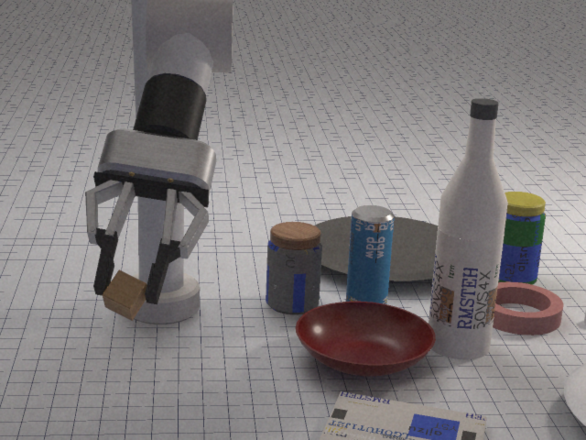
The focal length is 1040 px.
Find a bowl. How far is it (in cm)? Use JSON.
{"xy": [364, 337], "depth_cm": 125.3}
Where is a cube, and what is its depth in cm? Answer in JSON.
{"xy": [124, 295], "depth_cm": 84.7}
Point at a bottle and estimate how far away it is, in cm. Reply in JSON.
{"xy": [469, 245], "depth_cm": 117.2}
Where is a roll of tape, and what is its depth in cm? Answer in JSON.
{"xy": [525, 319], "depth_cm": 128.2}
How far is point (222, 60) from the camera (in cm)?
97.5
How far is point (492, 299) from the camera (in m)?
1.209
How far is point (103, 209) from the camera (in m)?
1.641
